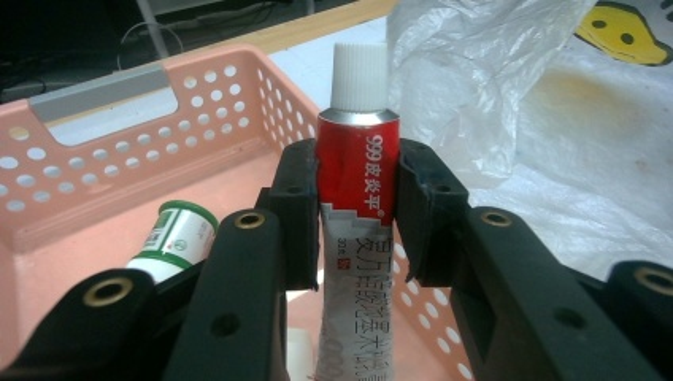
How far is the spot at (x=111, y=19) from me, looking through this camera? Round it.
It's roughly 139 cm from the lens.
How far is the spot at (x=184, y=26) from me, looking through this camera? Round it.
It's roughly 183 cm from the lens.
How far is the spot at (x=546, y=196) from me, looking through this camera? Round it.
It's roughly 27 cm from the lens.
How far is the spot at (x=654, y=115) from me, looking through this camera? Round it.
It's roughly 34 cm from the lens.
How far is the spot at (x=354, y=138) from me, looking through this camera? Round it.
It's roughly 8 cm from the lens.
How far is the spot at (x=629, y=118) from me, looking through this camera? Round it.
It's roughly 33 cm from the lens.
